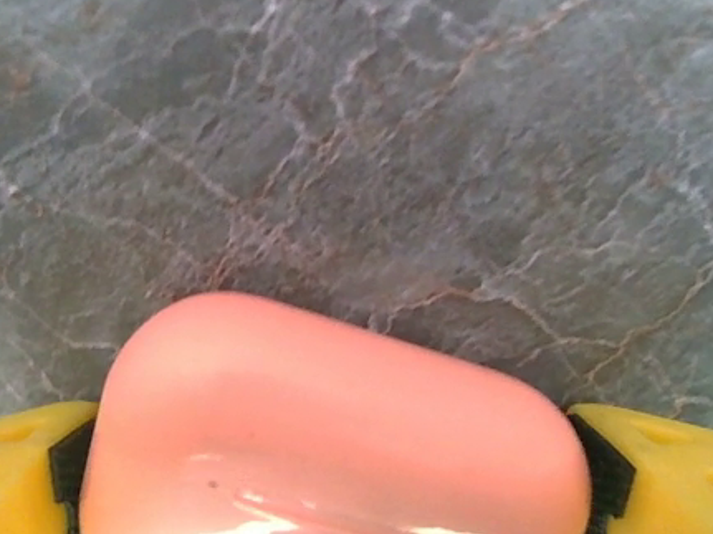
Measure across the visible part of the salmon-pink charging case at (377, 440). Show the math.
Actual span ≈ 5.9 cm
Opposite edges: (93, 440), (578, 440)
Apparent span = 578 - 93 = 485 px
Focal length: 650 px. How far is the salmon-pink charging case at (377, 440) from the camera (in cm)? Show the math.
Distance = focal length × actual span / apparent span = 650 × 5.9 / 485 = 7.9 cm
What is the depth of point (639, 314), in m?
0.08
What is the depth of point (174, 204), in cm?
8.1
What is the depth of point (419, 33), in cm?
7.2
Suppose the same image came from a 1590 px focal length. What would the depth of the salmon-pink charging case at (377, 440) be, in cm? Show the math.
Distance = focal length × actual span / apparent span = 1590 × 5.9 / 485 = 19.3 cm
